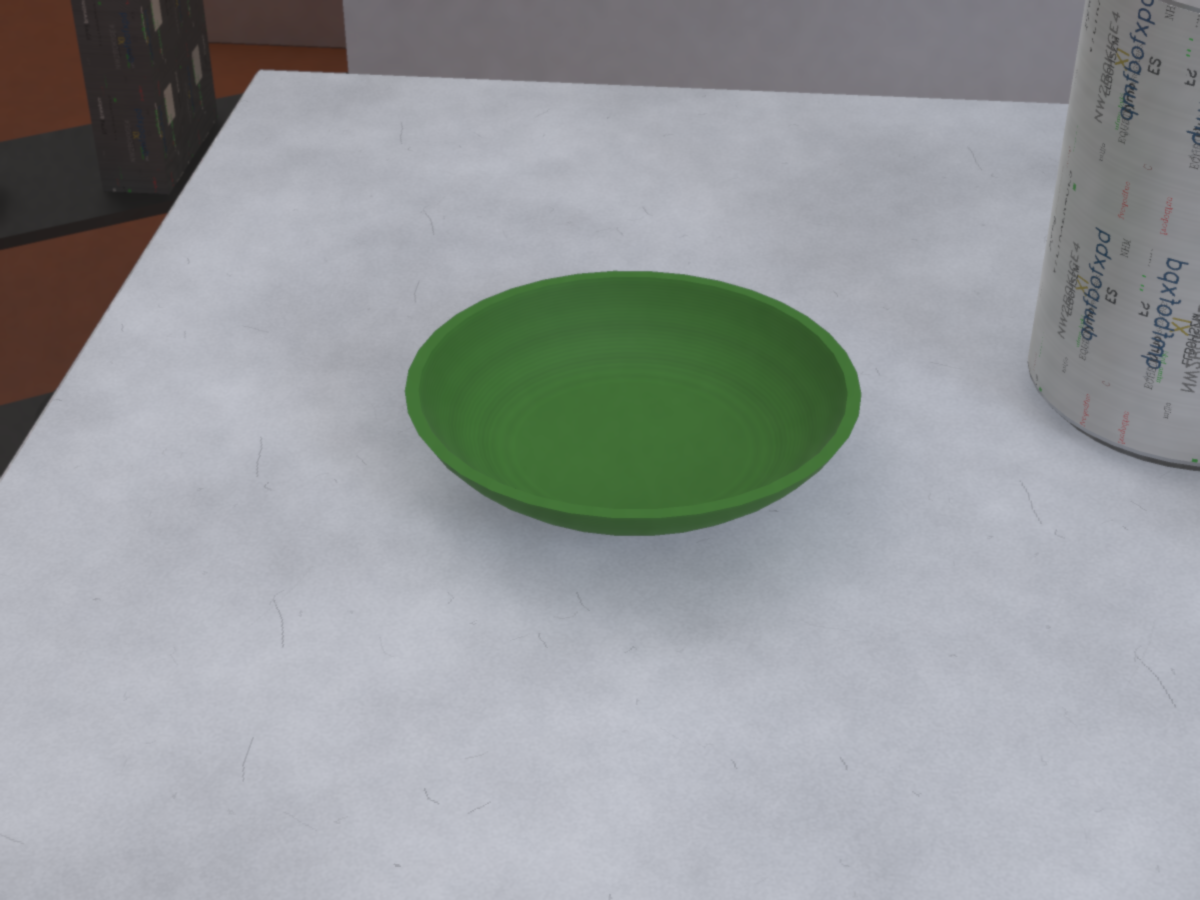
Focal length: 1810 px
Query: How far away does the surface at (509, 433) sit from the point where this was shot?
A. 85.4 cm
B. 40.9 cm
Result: B
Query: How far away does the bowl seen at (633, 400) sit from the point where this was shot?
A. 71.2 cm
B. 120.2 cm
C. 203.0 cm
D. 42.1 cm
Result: D
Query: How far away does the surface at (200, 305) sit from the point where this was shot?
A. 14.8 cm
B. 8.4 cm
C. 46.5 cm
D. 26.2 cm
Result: C
